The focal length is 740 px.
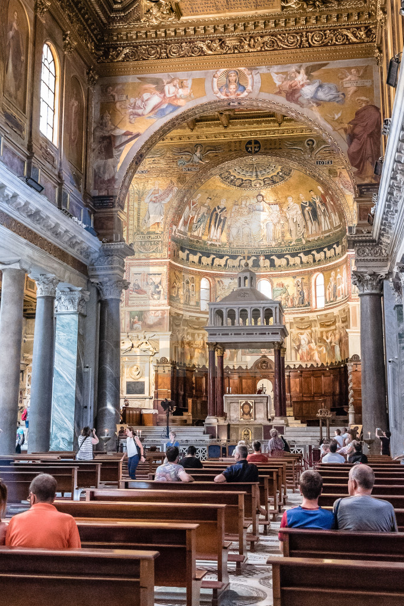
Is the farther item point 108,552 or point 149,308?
point 149,308

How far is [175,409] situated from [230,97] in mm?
15957

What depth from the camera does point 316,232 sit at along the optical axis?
118ft

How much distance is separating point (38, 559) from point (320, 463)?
10302 millimetres

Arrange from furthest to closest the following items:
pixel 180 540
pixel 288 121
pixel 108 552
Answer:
pixel 288 121, pixel 180 540, pixel 108 552

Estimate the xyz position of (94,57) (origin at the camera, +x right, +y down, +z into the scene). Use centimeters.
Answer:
(-333, -761, 2245)

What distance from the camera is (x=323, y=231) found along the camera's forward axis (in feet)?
117

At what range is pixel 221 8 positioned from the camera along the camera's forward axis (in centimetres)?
2116

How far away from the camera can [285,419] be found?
94.5 feet

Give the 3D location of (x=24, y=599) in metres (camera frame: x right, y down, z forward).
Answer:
(-0.95, 1.57, 4.03)

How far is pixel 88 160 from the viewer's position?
2218 cm

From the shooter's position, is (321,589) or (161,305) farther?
(161,305)

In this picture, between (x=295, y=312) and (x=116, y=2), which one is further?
(x=295, y=312)

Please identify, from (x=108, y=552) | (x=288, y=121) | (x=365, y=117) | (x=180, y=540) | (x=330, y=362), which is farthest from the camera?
(x=330, y=362)

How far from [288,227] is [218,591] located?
1215 inches

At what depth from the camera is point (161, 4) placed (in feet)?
68.7

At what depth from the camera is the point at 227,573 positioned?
7.37 meters

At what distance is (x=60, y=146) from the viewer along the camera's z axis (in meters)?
19.9

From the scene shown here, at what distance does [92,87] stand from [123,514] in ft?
59.7

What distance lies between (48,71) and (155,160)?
12.8 m

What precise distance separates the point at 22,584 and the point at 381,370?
1835 cm

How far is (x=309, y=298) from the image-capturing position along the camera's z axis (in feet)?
120

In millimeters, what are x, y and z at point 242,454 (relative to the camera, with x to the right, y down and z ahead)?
(562, 2083, 10395)
